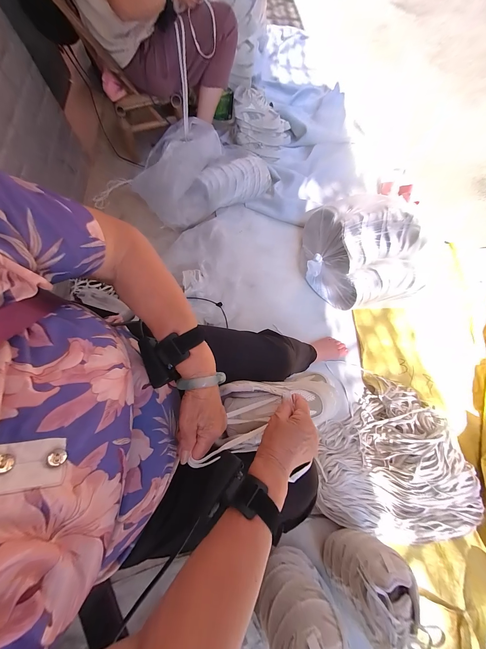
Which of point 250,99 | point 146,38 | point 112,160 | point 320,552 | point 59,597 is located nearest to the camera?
point 59,597

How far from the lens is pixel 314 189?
3.607 feet

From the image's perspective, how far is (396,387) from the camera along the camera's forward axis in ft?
2.625

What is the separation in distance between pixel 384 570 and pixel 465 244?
4.254 ft

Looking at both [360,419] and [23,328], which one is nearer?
[23,328]

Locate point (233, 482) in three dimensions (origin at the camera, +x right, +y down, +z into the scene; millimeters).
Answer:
(-12, 193, 281)

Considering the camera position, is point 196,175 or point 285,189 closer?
point 196,175

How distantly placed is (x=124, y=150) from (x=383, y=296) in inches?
53.31

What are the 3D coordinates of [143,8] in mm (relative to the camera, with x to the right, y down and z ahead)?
(-297, -946, 688)

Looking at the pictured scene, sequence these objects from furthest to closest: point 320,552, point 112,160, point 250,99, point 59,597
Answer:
point 112,160, point 250,99, point 320,552, point 59,597

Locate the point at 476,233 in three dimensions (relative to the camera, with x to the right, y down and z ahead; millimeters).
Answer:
(1138, -446, 1123)

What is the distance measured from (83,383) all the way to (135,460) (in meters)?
0.127

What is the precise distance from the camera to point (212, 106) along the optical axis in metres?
1.187

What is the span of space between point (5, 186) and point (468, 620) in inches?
51.98

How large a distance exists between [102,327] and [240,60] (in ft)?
4.416

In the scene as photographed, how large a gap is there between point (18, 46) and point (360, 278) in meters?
1.346

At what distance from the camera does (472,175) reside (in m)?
1.295

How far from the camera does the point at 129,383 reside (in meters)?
0.254

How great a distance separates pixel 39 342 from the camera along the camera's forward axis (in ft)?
0.633

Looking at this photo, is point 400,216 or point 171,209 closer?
point 400,216

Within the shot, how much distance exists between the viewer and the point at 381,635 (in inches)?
17.56

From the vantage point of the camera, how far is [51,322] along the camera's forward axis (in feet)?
0.667

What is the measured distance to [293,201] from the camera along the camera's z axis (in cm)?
102.5
